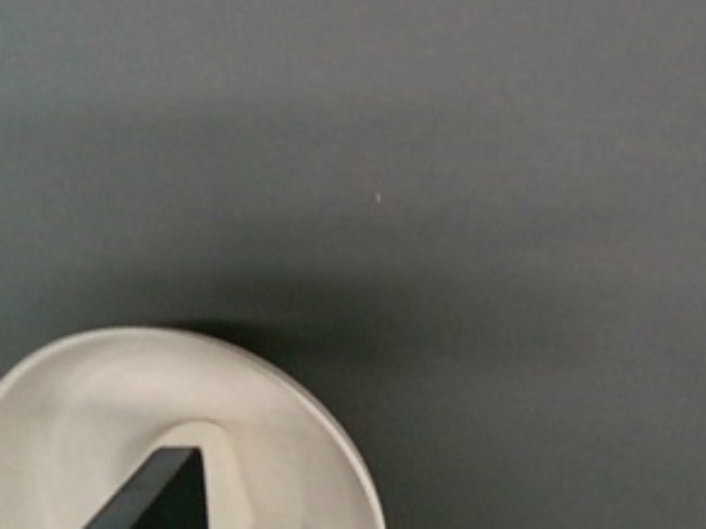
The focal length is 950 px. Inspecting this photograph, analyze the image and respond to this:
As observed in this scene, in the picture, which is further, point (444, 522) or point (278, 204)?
point (444, 522)

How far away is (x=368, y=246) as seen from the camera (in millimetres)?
407

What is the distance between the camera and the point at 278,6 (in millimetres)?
378

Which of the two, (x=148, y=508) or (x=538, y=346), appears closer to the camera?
(x=148, y=508)

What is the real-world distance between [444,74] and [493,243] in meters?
0.07

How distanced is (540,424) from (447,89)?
0.501ft

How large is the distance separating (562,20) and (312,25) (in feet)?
0.33

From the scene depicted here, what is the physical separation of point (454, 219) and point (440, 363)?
67 millimetres

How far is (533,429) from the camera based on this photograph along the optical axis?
16.45 inches

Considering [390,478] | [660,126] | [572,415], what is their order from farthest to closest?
[390,478] → [572,415] → [660,126]

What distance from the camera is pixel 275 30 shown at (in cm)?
38.3

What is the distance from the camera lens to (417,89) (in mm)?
374

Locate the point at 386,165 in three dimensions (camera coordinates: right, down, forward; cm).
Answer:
(1.4, -4.1, 39.1)

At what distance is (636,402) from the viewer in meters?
0.40

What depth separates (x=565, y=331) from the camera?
0.40 meters

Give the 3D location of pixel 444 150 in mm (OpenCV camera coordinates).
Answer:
(37, -46, 381)

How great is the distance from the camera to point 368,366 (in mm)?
430

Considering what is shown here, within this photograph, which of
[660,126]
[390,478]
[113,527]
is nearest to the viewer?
[113,527]

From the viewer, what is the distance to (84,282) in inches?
17.98

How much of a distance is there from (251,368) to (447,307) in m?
0.09

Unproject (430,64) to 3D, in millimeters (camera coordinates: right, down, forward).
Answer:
(30, -78, 369)

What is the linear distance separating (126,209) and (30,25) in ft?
0.28

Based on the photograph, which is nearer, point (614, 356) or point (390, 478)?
point (614, 356)
